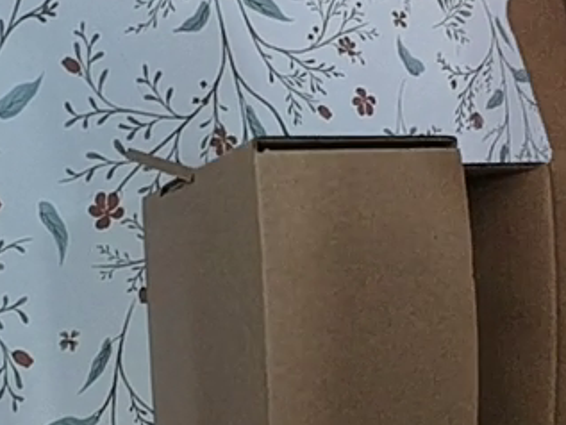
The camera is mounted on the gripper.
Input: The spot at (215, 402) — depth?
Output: Roughly 7.3 inches.
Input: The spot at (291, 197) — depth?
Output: Roughly 5.7 inches.
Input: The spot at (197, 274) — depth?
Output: Roughly 8.0 inches.
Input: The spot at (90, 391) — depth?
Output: Roughly 11.5 inches.
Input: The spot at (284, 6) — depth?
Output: Roughly 13.8 inches.
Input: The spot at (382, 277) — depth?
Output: Roughly 5.9 inches.
